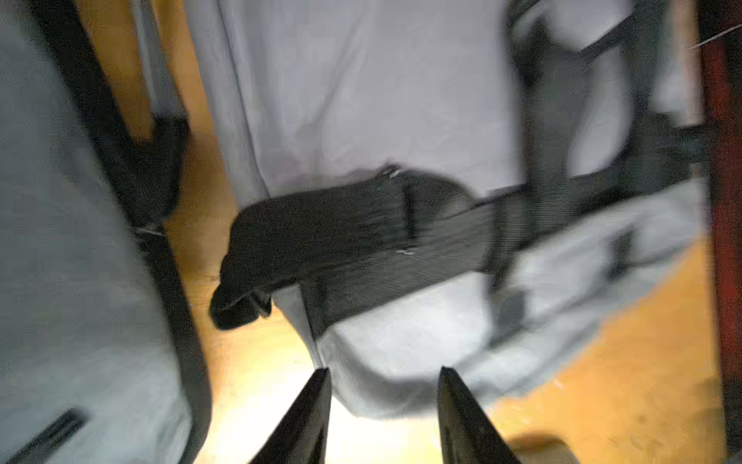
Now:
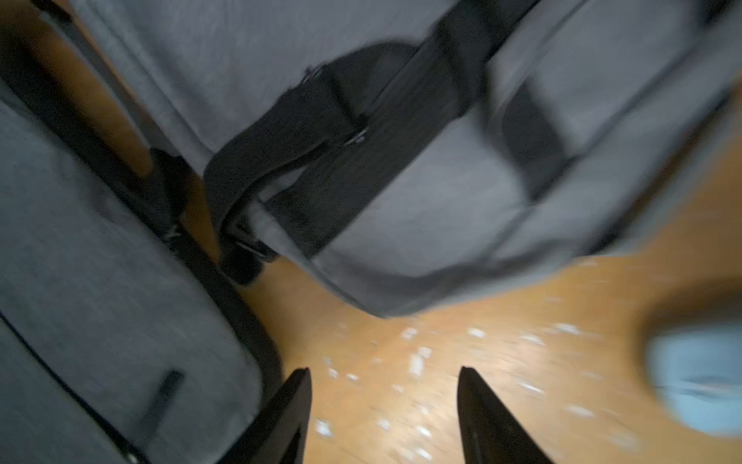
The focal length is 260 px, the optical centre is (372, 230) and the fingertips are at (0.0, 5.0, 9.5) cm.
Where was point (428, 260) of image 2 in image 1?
[407, 370]
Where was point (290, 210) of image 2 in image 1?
[318, 284]
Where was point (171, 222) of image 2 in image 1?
[158, 218]
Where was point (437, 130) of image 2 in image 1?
[460, 272]
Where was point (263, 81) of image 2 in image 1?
[347, 145]
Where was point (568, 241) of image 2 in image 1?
[498, 389]
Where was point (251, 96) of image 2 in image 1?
[327, 151]
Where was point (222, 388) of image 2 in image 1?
[131, 441]
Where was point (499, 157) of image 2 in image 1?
[488, 312]
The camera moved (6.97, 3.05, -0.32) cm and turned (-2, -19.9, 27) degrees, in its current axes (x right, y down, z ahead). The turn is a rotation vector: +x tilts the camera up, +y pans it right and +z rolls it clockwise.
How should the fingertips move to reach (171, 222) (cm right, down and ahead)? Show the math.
In image 1: (158, 218)
Lens distortion: small
Corrected for the turn = (158, 218) rotated by (2, 19.9, -27) degrees = (289, 274)
Disparity in x = 289 - 171 = 118 px
Pixels from centre = 289 - 372 = -83 px
Depth = (focal length * move right - pixels from centre * move ahead) / disparity = (260 * 6.97 - (-83) * (-0.32)) / 118 = (1812.2 - 26.56) / 118 = 1785.64 / 118 = 15.1 cm
Right of the camera = (x - centre x) * depth / focal length = (171 - 372) * 15.1 / 260 = -11.7 cm
Down from the camera = (y - centre y) * depth / focal length = (222 - 230) * 15.1 / 260 = -0.5 cm
From the fingertips = (right, down, depth) - fingertips = (-11.7, -0.5, 15.1) - (0.0, 5.0, 9.5) = (-11.7, -5.5, 5.6) cm
Between the fingers? no
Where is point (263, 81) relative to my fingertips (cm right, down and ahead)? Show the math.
In image 1: (347, 145)
Lens distortion: small
Corrected for the turn = (347, 145) rotated by (2, 19.9, -27) degrees = (396, 135)
Disparity in x = 396 - 263 = 133 px
Pixels from centre = 396 - 372 = 24 px
Depth = (focal length * move right - pixels from centre * move ahead) / disparity = (260 * 6.97 - 24 * (-0.32)) / 133 = (1812.2 - (-7.68)) / 133 = 1819.88 / 133 = 13.7 cm
Right of the camera ~ -5.8 cm
Down from the camera ~ -7.4 cm
From the fingertips = (right, down, depth) - fingertips = (-5.8, -7.4, 13.7) - (0.0, 5.0, 9.5) = (-5.8, -12.4, 4.2) cm
Between the fingers? no
